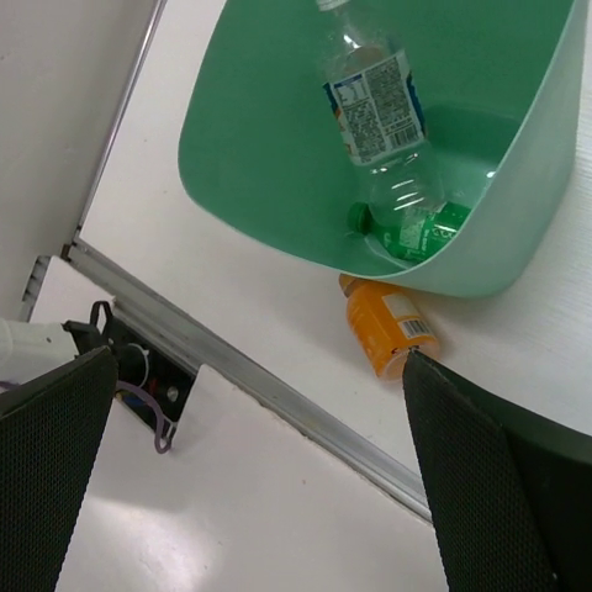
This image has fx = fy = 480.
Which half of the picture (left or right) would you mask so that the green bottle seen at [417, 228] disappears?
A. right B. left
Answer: A
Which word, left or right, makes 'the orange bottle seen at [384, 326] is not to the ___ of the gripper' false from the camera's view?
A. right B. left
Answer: A
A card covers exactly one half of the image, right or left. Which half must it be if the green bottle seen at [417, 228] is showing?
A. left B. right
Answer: A
